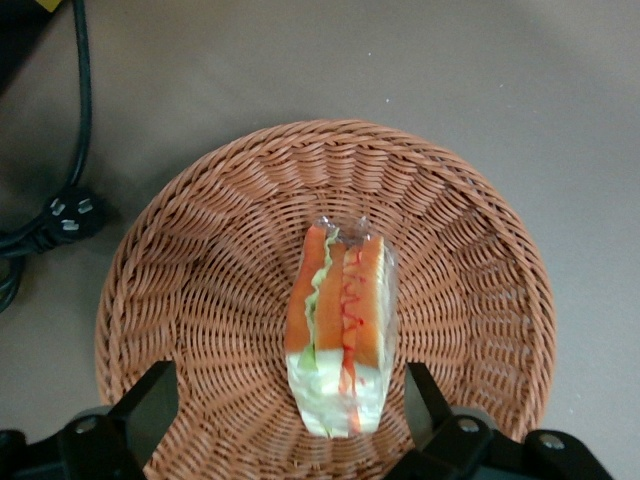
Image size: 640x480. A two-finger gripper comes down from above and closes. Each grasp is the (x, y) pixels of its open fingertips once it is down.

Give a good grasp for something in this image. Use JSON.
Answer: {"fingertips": [[265, 361], [399, 368]]}

